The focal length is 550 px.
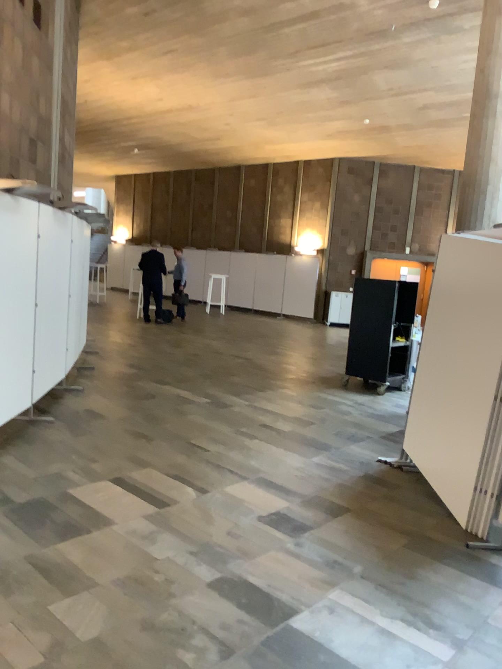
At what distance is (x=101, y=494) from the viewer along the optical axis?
11.7 ft

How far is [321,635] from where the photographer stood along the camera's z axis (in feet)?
7.86

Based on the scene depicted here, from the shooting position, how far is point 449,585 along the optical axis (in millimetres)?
2834

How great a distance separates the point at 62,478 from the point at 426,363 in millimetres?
2765

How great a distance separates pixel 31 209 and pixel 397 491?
3690mm

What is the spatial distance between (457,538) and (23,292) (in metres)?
3.70

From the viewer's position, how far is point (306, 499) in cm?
376

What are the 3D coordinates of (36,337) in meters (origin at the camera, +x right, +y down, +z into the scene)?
(-1.93, 0.04, 4.98)

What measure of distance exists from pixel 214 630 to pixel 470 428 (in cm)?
200

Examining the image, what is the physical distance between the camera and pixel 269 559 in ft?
9.66

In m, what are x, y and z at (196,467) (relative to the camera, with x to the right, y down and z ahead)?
(-0.42, 1.02, 4.16)

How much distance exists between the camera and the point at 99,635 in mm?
2268

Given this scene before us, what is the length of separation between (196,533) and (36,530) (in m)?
0.87

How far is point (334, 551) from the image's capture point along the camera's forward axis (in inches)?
121

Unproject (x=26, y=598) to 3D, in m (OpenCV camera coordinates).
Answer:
(-1.00, 1.17, 2.45)

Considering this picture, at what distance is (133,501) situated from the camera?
3.49 metres

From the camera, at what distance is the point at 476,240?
3.79 m

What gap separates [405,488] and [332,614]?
174 cm
